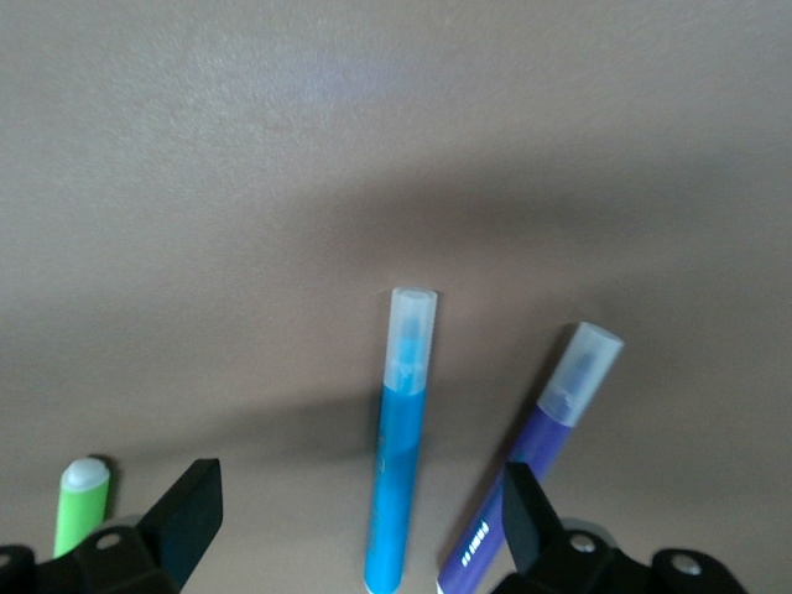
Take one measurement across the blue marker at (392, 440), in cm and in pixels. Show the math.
Real span ~ 1.5 cm
Endpoints: (378, 439), (419, 444)
Span in pixels = sqrt((419 - 378)**2 + (444 - 439)**2) = 41 px
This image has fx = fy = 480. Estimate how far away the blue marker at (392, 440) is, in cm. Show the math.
Depth = focal length * real span / span in pixels = 480 * 1.5 / 41 = 17.6 cm
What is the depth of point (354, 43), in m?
0.15
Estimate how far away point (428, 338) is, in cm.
16.8
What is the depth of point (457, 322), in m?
0.17
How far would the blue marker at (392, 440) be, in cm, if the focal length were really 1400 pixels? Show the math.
Depth = focal length * real span / span in pixels = 1400 * 1.5 / 41 = 51.2 cm
